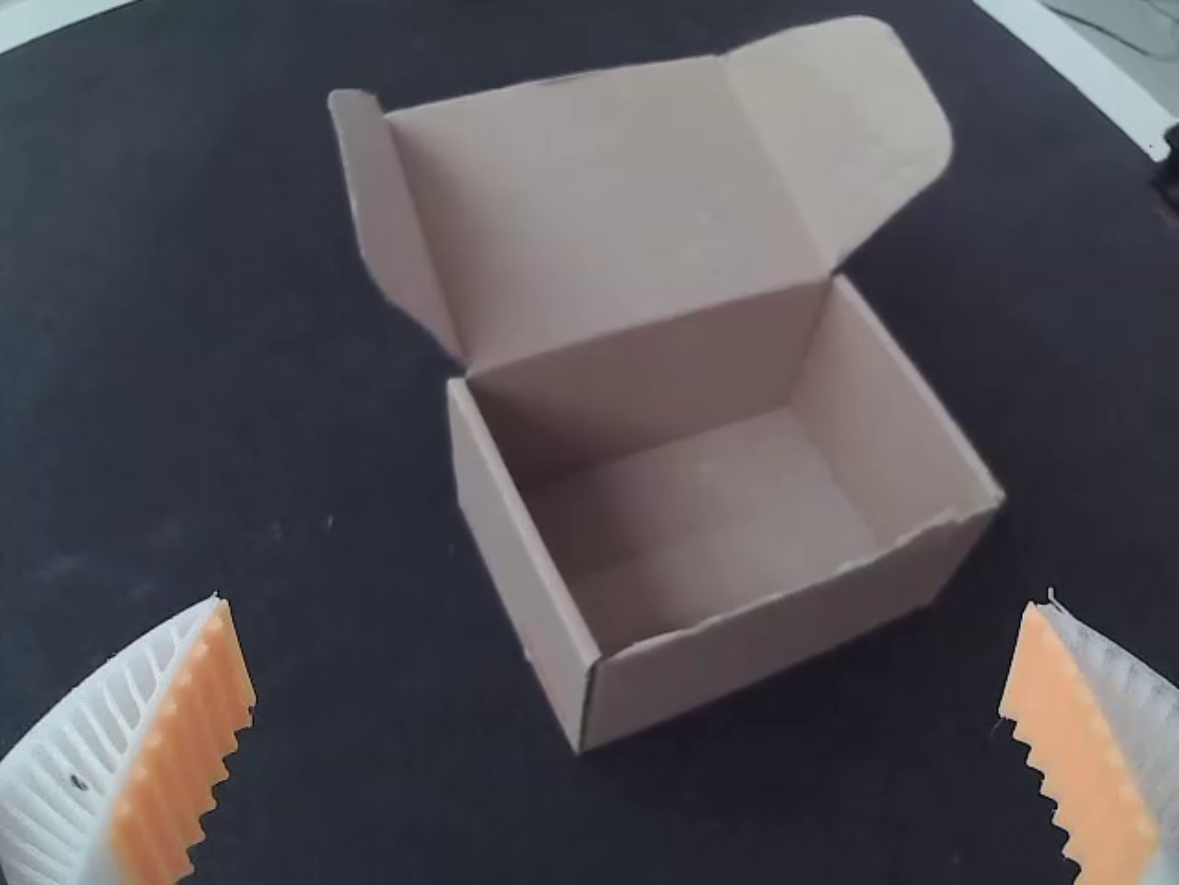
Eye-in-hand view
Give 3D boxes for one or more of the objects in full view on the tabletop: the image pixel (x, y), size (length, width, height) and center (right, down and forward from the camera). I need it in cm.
open cardboard box: [693, 463]; [23.9, 22.5, 16.8]; [3.4, -4.0, 39.9] cm

